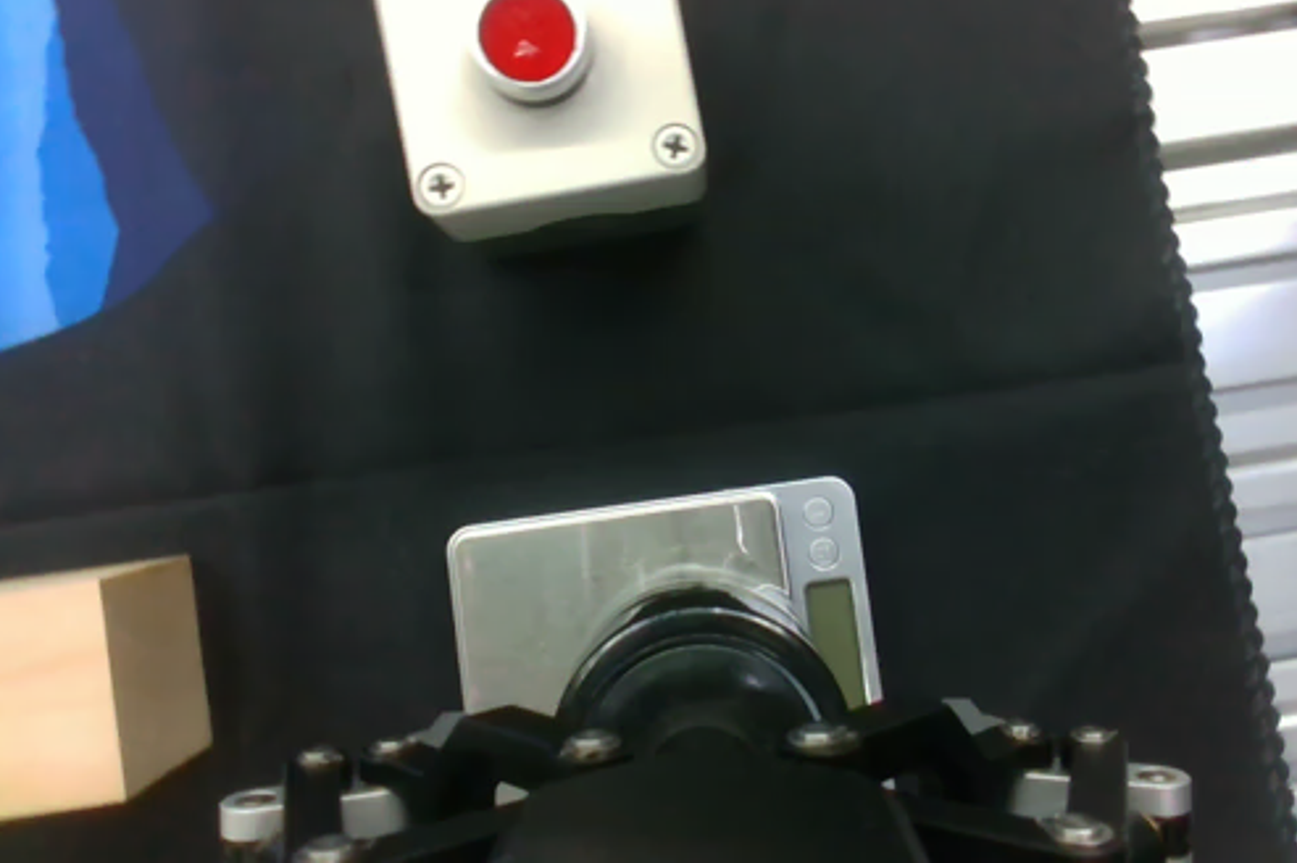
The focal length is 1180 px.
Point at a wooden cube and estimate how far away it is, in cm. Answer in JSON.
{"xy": [38, 666], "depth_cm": 31.3}
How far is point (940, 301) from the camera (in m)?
0.383
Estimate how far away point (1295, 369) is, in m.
0.387
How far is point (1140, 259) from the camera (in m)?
0.385
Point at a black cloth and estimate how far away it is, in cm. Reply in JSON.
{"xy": [908, 327], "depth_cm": 38.3}
